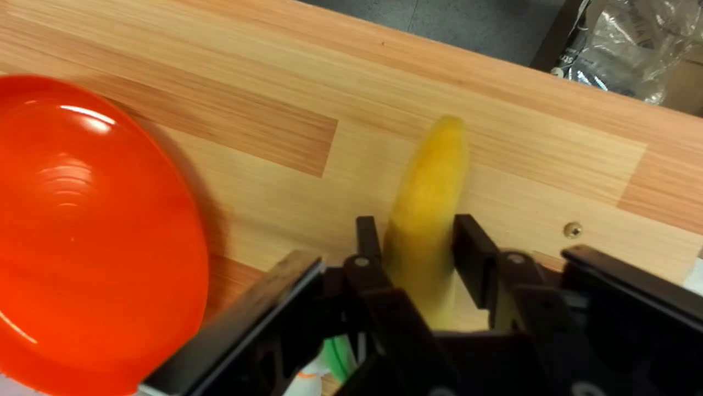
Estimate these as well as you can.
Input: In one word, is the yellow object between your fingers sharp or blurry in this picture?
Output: Blurry
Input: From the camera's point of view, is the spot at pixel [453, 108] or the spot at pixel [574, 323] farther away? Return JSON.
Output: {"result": "spot at pixel [453, 108]"}
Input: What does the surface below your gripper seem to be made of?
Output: It seems to be made of wood.
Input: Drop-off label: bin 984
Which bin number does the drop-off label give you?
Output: The label gives bin 984.
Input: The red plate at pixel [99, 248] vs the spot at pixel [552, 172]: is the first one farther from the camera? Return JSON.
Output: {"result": true}
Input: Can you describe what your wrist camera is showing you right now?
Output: I see a long yellow object, which looks like a banana or similar item, between my black gripper fingers above a wooden surface. A shiny red-orange plate is on the left, and there is some clear plastic in the top right corner. A small screw head is visible on the wood to the right.
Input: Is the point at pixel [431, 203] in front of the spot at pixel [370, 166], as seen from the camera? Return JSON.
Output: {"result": true}
